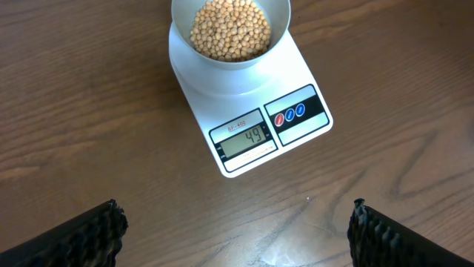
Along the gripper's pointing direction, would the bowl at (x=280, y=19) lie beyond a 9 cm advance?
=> Yes.
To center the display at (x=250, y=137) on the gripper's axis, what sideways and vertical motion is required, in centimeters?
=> Right: 1.4 cm and down: 5.8 cm.
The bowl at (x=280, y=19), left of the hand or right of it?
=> Right.
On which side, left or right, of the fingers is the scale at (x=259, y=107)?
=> Right.
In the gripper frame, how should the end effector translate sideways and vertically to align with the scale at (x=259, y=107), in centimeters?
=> Right: 2.5 cm and down: 2.6 cm.
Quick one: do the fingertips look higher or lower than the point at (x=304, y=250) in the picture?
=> Higher.
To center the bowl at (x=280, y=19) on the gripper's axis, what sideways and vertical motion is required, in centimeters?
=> Right: 4.5 cm and up: 6.9 cm.
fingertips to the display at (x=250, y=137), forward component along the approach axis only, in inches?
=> Around 7.3 in.
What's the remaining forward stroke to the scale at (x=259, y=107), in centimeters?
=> Around 20.3 cm.
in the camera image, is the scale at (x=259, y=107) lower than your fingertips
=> No.
